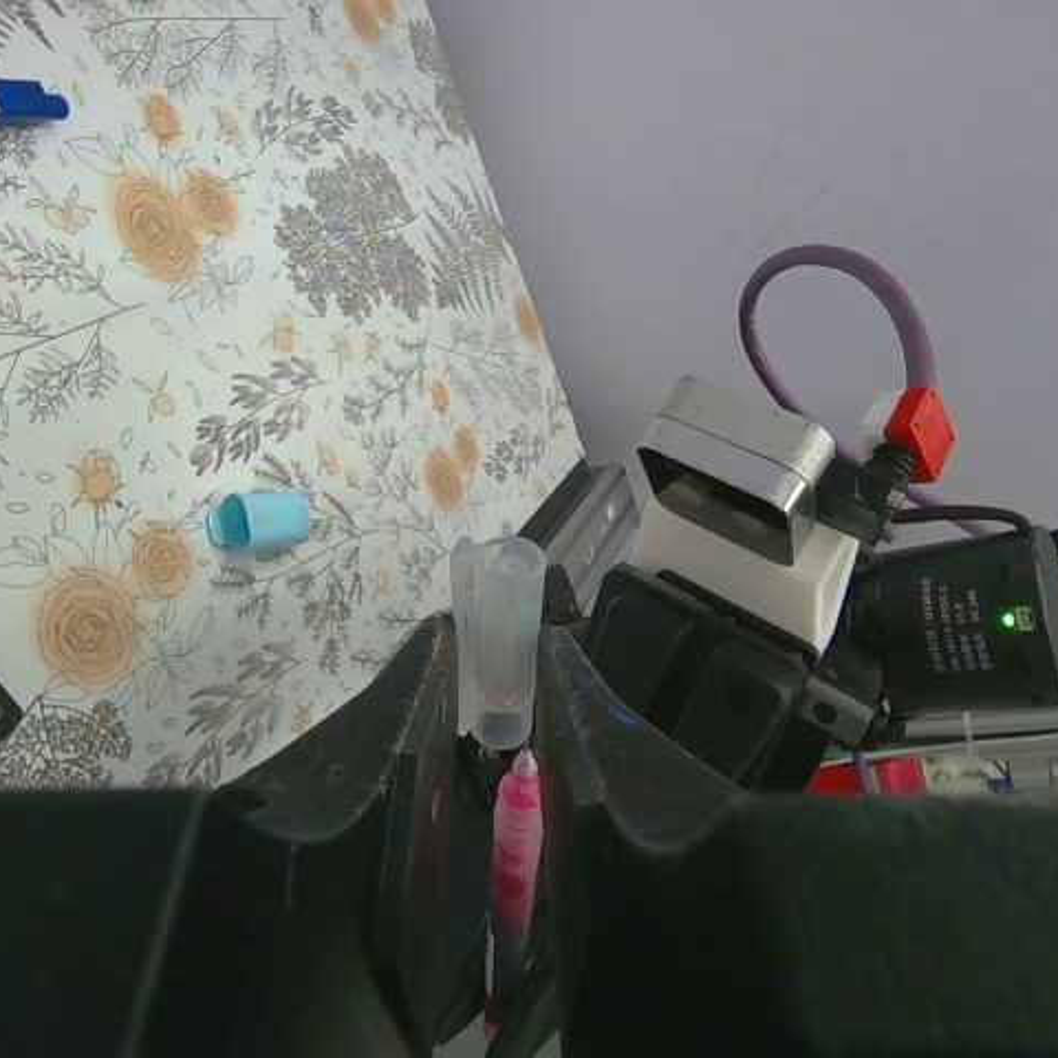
How wide does the hand have to open to take the light blue cap? (in cm)
2.4

What's the overall length of the light blue cap? (in cm)
4.3

How far is the magenta pen at column 503, row 920 from me, looking through this camera? (in cm)
20.4

Guess how far the light blue cap is from the lens. (in cm)
35.1

